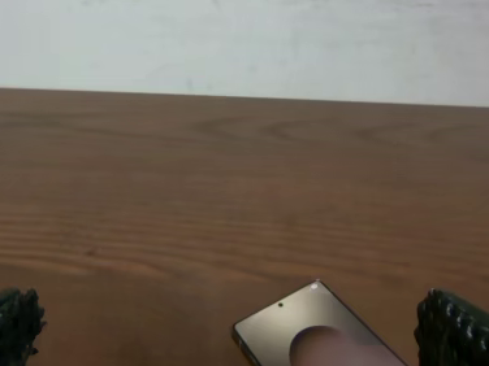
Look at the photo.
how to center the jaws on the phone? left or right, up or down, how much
It needs 2.2in to the right and 5.8in down.

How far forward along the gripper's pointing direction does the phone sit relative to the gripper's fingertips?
4.4in.

